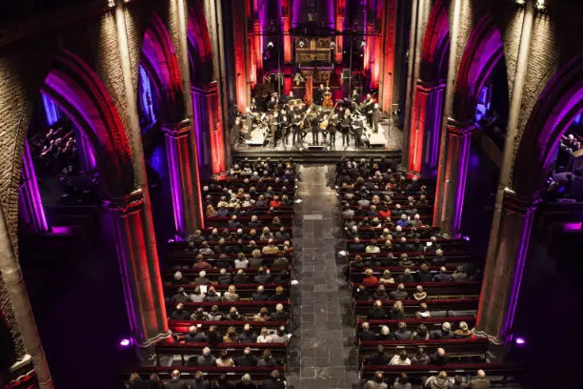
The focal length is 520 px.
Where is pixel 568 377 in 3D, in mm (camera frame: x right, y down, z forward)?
(6414, 4230, 11849)

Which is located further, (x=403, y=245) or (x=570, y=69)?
(x=403, y=245)

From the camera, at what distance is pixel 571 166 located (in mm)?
21120

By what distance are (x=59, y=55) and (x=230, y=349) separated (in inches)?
289

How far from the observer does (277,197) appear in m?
19.7

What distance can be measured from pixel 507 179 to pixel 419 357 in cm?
453

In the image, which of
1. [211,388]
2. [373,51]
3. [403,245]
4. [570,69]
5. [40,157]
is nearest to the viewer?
[570,69]

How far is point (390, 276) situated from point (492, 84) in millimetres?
17849

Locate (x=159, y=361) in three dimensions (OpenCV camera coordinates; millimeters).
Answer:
(-3246, 4125, 13110)

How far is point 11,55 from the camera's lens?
7309 mm

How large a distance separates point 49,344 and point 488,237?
1380 centimetres

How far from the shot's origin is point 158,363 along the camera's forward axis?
13.0 meters

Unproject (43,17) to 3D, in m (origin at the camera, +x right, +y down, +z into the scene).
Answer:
(-3.67, -2.62, 7.93)

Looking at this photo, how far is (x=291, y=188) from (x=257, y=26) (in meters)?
16.9

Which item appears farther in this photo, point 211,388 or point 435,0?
point 435,0

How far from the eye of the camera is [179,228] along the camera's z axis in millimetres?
18123

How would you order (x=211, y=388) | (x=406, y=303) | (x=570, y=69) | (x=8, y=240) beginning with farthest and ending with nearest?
(x=406, y=303), (x=211, y=388), (x=570, y=69), (x=8, y=240)

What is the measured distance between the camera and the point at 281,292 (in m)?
14.1

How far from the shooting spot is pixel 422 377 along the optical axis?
1152 centimetres

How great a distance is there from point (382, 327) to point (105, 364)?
664cm

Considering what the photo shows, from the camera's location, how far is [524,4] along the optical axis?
1055 cm

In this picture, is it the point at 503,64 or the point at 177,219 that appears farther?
the point at 503,64

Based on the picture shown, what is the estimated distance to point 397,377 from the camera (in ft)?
37.5
